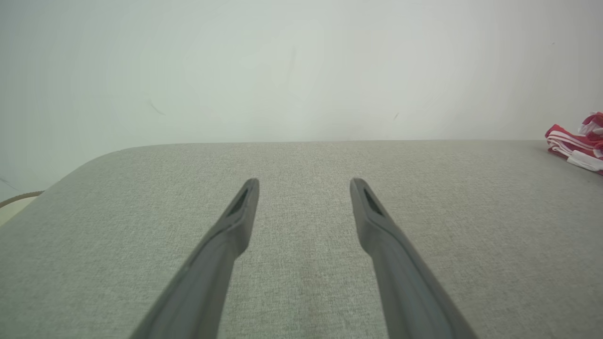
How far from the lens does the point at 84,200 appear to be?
0.790 feet

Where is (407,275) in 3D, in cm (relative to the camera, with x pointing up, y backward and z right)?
(-3.0, -6.1, 2.9)

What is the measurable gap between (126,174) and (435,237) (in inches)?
13.85

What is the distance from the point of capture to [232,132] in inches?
20.46

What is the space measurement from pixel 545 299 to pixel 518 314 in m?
0.03

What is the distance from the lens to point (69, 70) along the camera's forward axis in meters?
0.43

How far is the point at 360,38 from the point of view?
45.6 centimetres

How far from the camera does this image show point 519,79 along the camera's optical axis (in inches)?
20.77

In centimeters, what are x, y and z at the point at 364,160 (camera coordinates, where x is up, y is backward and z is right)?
(0.3, -31.4, 8.7)

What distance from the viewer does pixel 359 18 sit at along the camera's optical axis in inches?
17.30

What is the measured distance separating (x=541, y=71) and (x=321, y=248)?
72.1 centimetres

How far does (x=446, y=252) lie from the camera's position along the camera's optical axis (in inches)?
7.23

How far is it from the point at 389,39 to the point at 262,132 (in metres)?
0.33

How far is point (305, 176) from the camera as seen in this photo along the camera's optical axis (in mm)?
274

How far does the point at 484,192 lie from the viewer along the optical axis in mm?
254

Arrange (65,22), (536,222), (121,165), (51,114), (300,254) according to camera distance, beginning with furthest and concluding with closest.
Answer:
(51,114) → (65,22) → (121,165) → (536,222) → (300,254)

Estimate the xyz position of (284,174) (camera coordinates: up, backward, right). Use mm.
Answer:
(-14, -275, -20)

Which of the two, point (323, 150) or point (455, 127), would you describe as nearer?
point (323, 150)

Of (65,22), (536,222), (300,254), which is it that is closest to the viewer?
(300,254)

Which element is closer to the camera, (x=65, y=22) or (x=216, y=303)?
(x=216, y=303)

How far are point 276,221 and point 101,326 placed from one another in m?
0.14

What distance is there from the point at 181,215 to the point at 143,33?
399 millimetres

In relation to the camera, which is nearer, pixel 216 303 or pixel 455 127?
pixel 216 303
